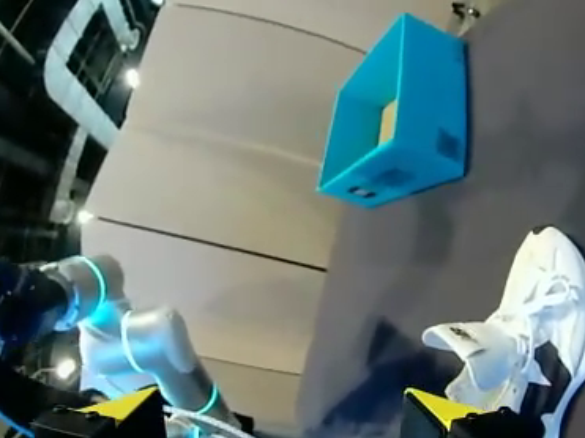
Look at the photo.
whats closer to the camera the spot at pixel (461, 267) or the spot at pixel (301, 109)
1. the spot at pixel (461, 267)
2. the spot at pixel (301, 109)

1

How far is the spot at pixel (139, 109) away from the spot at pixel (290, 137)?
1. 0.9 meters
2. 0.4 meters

1

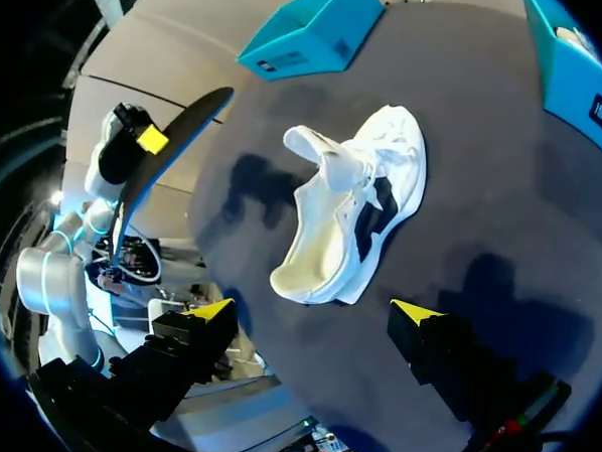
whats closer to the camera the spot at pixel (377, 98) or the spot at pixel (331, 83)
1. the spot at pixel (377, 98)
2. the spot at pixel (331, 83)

1

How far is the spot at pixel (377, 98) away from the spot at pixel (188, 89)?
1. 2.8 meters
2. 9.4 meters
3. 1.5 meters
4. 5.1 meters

3

